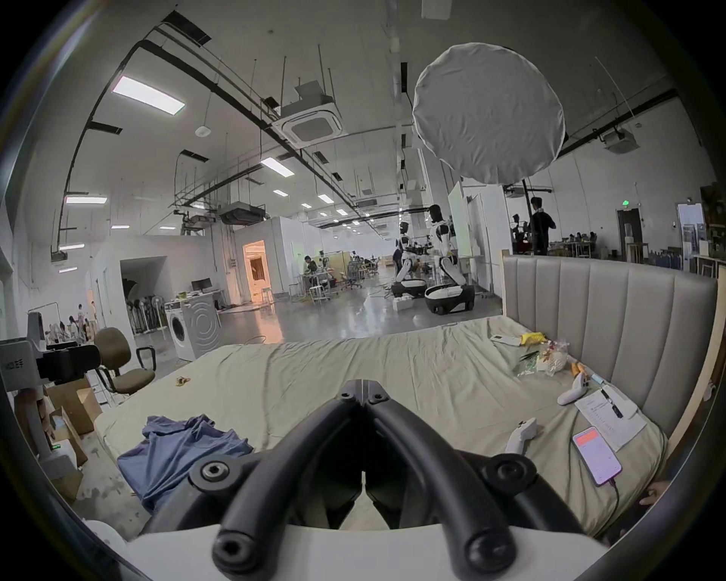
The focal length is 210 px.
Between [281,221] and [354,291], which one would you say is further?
[281,221]

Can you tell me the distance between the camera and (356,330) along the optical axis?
2985mm

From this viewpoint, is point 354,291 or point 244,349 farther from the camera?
point 354,291

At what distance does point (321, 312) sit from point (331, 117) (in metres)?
3.723

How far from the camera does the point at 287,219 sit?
7.545 m

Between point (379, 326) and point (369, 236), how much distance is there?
17.848 ft

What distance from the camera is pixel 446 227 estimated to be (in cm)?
268.5

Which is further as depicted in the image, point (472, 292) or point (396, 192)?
point (396, 192)

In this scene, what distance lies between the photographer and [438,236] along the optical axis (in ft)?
9.121

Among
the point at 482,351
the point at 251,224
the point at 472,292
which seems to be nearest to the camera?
the point at 482,351

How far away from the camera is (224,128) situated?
3.893 metres

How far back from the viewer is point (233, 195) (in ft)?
23.009

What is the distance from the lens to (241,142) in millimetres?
4764

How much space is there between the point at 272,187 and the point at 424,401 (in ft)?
30.767

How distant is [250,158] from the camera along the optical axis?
5691 millimetres

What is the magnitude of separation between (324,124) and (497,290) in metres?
3.896

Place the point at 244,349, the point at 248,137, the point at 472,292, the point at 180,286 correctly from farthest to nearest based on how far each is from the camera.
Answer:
the point at 180,286 → the point at 248,137 → the point at 472,292 → the point at 244,349

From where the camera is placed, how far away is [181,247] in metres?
5.762

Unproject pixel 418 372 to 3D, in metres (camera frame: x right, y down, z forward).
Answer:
(0.202, 0.299, 0.740)

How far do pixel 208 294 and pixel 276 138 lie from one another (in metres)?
3.217

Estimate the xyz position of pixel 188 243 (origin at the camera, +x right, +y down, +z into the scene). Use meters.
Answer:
(-6.401, -1.738, 6.077)

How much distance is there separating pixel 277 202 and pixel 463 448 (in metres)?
9.376

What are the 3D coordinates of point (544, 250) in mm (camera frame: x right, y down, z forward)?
(3237, -710, 2904)
